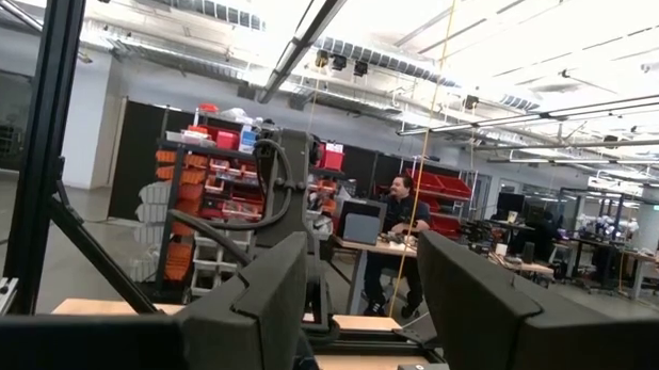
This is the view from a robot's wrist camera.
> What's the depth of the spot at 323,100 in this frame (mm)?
4859 millimeters
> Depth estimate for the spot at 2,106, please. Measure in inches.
175.3 inches
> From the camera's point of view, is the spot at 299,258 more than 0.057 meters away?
Yes
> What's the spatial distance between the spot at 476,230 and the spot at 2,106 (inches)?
234.7 inches
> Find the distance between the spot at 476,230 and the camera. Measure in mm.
3280 millimeters
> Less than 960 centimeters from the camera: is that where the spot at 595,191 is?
Yes
